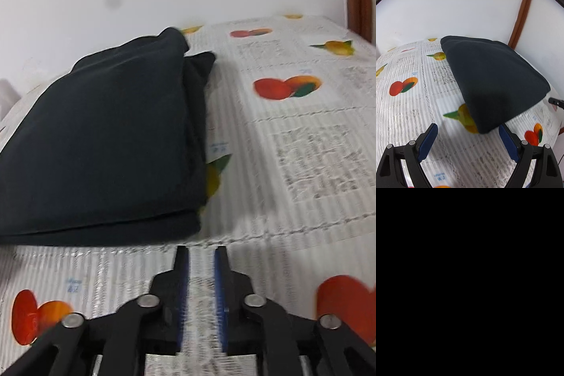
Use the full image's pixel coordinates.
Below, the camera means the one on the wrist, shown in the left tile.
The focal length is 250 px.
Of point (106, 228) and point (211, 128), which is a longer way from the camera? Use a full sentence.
Of the pair point (106, 228) and point (211, 128), the one farther out is point (211, 128).

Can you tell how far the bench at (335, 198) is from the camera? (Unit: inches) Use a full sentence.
Along the camera's viewing axis, the bench at (335, 198) is 6.0 inches out.

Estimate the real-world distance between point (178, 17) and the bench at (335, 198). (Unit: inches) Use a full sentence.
A straight line from point (178, 17) to the bench at (335, 198) would be 21.8 inches long.

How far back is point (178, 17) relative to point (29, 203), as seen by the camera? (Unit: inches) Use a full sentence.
The distance from the camera to point (178, 17) minus the distance to point (29, 203) comes out to 12.4 inches.

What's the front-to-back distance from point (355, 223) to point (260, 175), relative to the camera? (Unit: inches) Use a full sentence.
Behind point (355, 223), at a greater camera distance, sits point (260, 175), by 1.9 inches.

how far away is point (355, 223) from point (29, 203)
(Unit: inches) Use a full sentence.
The real-world distance between point (29, 203) and point (355, 223) is approximately 9.9 inches.

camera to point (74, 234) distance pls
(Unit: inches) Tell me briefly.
The camera sees point (74, 234) at a depth of 6.8 inches.

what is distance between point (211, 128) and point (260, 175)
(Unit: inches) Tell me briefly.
Between point (211, 128) and point (260, 175), the distance is 3.1 inches.

